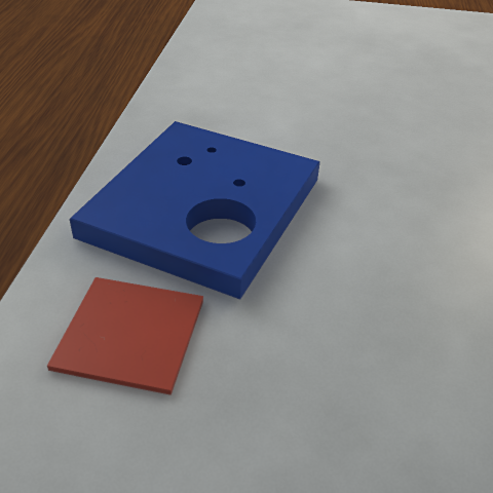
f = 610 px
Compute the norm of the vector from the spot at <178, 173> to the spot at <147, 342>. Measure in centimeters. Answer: 10.0 cm.
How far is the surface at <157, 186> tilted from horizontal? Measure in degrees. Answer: 0 deg.
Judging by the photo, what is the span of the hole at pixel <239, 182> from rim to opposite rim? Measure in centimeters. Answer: 0.6 cm.
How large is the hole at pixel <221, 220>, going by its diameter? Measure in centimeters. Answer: 3.2 cm.
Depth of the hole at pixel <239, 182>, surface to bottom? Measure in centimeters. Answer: 0.3 cm.
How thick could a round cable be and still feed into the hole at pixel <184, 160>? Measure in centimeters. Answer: 0.8 cm.
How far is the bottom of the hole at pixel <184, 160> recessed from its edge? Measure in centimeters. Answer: 0.5 cm.
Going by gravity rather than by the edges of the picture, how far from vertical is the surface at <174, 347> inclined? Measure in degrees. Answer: 90 deg.
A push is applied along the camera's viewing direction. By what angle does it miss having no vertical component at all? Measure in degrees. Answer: 42 deg.
